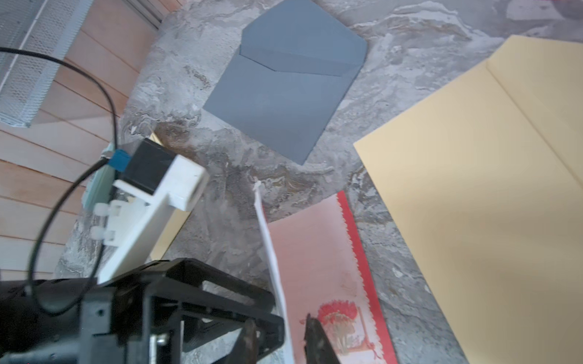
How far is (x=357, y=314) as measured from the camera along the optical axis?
18.0 cm

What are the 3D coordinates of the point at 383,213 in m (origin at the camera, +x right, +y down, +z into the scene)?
(0.072, 0.023, 0.196)

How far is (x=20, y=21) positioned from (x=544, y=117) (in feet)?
2.447

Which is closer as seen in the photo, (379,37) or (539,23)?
(539,23)

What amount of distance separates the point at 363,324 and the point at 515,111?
17.3cm

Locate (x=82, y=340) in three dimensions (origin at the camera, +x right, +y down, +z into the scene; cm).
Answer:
(-9.6, 6.8, 10.7)

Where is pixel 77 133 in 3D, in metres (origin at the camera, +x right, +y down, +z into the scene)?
(-0.497, -0.104, 0.560)

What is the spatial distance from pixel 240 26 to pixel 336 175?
0.323 m

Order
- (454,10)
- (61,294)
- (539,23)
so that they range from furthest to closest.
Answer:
1. (454,10)
2. (539,23)
3. (61,294)

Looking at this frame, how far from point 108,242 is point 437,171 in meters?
0.227

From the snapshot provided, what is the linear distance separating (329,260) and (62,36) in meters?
0.642

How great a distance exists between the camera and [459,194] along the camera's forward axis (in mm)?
174

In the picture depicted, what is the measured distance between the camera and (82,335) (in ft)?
0.353

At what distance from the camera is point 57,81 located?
0.526m

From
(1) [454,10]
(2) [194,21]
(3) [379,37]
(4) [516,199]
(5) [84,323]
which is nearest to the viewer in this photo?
(5) [84,323]

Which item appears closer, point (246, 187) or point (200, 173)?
point (200, 173)

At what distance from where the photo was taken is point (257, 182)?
0.277 metres

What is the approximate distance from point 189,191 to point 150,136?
14.72 inches

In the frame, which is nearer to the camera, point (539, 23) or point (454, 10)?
point (539, 23)

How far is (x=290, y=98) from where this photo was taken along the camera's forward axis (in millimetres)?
293

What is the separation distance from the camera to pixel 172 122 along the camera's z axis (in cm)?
42.8

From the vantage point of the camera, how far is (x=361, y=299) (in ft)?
0.597

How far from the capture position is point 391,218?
0.191m
